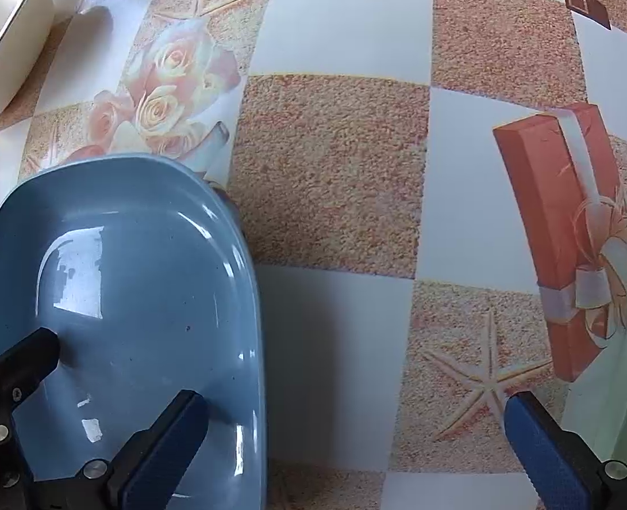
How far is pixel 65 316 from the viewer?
4.80 inches

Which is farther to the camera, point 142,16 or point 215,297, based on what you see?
point 142,16

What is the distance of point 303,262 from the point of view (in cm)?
11.7

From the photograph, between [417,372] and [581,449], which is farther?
[417,372]

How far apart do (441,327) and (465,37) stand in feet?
0.372

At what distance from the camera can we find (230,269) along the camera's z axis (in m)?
0.110

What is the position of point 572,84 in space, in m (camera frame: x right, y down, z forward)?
(0.104, -0.075, 0.107)

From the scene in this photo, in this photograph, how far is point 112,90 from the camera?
0.434ft

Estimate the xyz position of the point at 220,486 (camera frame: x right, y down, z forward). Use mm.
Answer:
(-36, 82, 106)

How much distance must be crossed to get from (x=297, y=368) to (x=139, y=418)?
0.221ft

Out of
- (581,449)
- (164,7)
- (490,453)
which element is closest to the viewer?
(581,449)

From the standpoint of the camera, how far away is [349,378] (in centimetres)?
11.4

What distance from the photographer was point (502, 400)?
0.348 feet

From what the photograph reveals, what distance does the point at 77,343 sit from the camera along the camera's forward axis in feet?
0.395

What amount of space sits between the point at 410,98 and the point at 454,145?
0.076 ft

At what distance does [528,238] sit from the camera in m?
0.108

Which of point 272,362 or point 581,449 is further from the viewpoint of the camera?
point 272,362

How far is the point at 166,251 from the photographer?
0.381ft

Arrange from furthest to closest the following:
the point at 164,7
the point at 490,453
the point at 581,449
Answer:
1. the point at 164,7
2. the point at 490,453
3. the point at 581,449

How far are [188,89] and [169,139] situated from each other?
0.072 ft

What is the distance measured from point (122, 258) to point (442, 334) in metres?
0.117

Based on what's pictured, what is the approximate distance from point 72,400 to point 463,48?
21.5cm

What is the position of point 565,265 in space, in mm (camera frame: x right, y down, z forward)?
(90, 2, 106)
